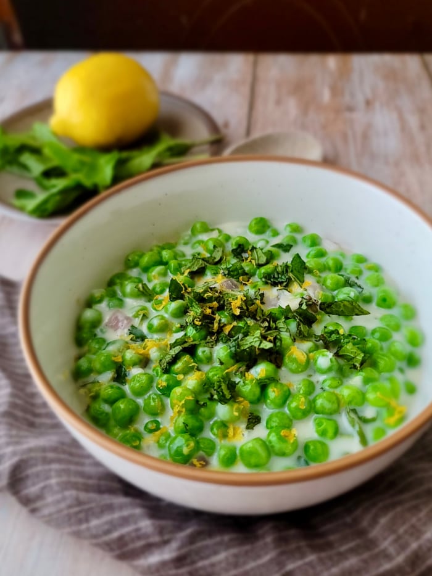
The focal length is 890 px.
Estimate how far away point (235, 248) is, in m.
0.48
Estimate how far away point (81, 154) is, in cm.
59.3
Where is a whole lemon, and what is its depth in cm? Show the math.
Position in the image: (104, 102)
Opposite edges: (51, 118), (156, 87)
Apparent size = sqrt((156 - 51)^2 + (118 - 87)^2) = 109 px
True size ≈ 7.3 cm
Distance = focal length * true size / apparent size = 890 * 7.3 / 109 = 59.6 cm
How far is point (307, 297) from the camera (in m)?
0.45
